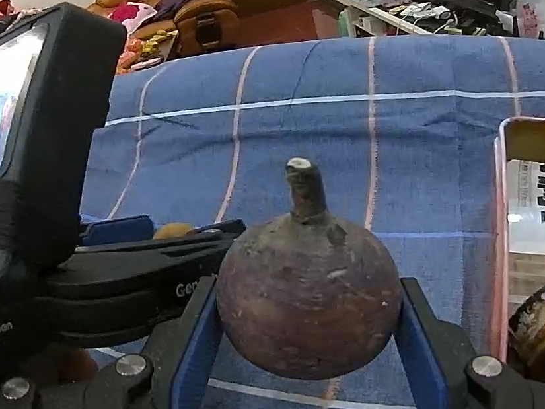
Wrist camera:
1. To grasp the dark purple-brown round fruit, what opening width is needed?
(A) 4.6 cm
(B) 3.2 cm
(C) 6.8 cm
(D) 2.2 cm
A
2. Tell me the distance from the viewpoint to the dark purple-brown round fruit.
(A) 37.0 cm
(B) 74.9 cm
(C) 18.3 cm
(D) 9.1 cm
D
